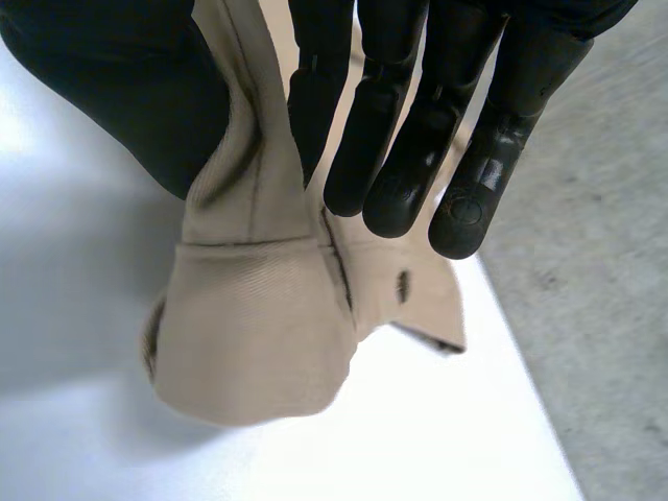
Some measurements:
1. How much distance lies between the spot at pixel (467, 304) and the spot at pixel (650, 67), point to point? In cm, please. No need to be exact. Just the number.
37
2. How far is it from the spot at pixel (591, 404) over to the spot at pixel (559, 482)? In cm, please. No need to be exact. Just the number.
11
3. Tell me the distance between the camera and the spot at pixel (605, 443). In cm, please. No need to be exact. Just the number.
51
4. What's the camera's distance to the spot at pixel (568, 138)? In cm, please. No need to be exact. Just the number.
54
5. Based on this photo, what's the distance between the spot at pixel (568, 138) and the spot at pixel (491, 325)? In cm, please. No need to be exact. Just the number.
27
